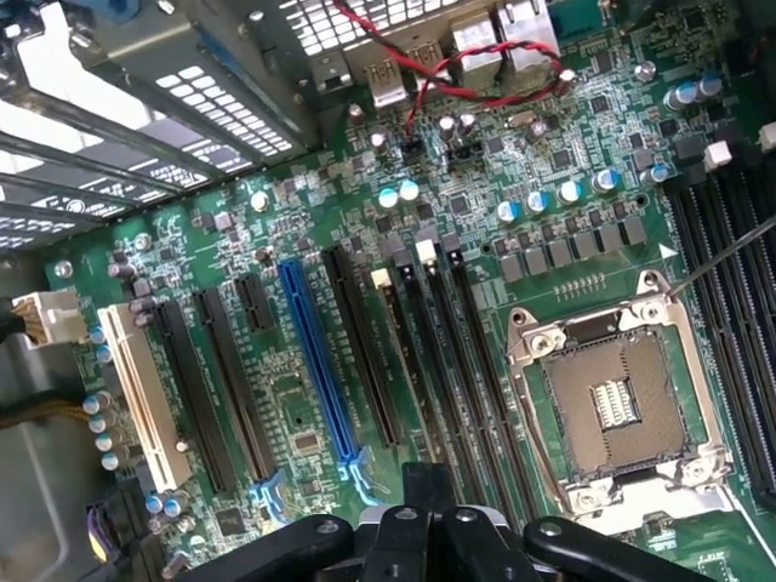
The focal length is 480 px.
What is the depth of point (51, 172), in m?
0.15
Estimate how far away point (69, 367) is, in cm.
22.3
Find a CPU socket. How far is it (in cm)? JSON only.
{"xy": [614, 400], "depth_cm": 20.4}
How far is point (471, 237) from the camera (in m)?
0.21
